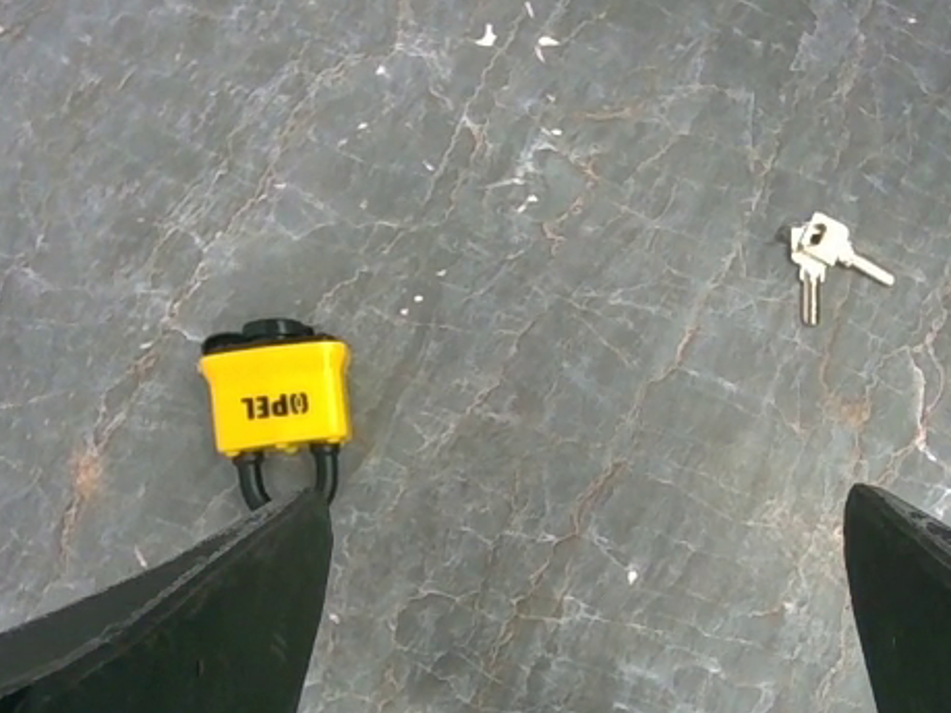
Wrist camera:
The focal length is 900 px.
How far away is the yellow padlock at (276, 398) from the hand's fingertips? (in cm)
19.0 centimeters.
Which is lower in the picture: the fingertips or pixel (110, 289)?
The fingertips.
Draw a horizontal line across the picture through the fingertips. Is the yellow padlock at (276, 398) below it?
No.
